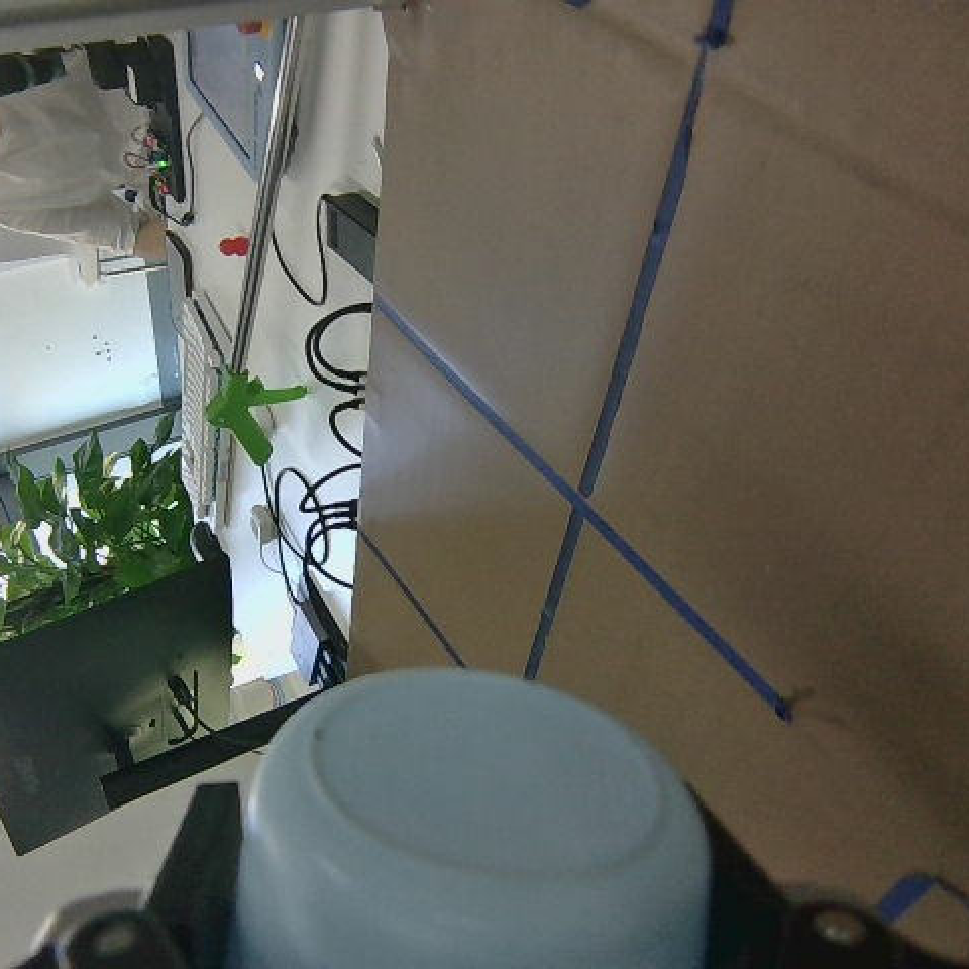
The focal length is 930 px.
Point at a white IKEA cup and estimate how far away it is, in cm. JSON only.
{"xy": [443, 818], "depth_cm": 11.2}
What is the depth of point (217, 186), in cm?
108.3
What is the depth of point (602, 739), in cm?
12.8
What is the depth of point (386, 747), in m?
0.124
